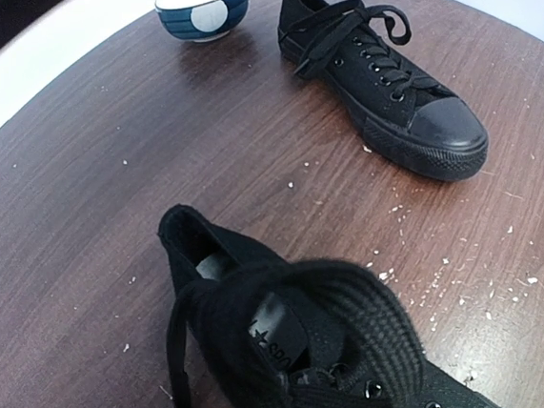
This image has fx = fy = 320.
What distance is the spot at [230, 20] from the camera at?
326 mm
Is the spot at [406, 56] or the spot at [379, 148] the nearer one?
The spot at [379, 148]
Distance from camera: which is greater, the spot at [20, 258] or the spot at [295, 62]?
The spot at [295, 62]
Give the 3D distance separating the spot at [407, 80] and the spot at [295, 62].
131 mm
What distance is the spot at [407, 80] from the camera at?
206 mm
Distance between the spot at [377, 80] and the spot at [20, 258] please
337 mm
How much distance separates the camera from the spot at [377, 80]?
215 mm
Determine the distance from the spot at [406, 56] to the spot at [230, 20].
201 mm
